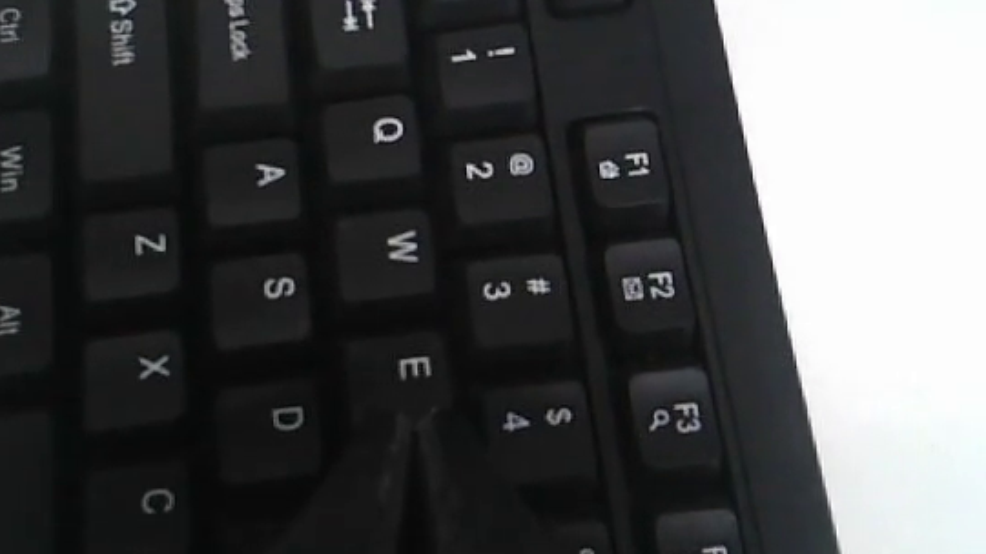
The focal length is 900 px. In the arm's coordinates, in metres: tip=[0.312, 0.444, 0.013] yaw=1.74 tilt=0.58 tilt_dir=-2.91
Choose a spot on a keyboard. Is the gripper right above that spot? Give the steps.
Keyboard: pixel (277, 292)
Going straight down, the gripper lands at: (413, 523)
Gap right in the picture ≈ -0.021 m
Gap up in the picture ≈ 0.033 m
Picture right, in the arm's axes = (cos(yaw), sin(yaw)) = (cos(1.74), sin(1.74)) = (-0.168, 0.986)
Picture up, in the arm's axes = (-sin(yaw), cos(yaw)) = (-0.986, -0.168)
Move = gap right · picture right + gap up · picture up = -0.021 · (-0.168, 0.986) + 0.033 · (-0.986, -0.168) = (-0.029, -0.026) m
New position = tip + move = (0.312, 0.444) + (-0.029, -0.026) = (0.283, 0.418) m
Distance to move = √((-0.029)² + (-0.026)²) = 0.039 m
Lined up (within 0.02 m)? 0.039 ≥ 0.02, so no
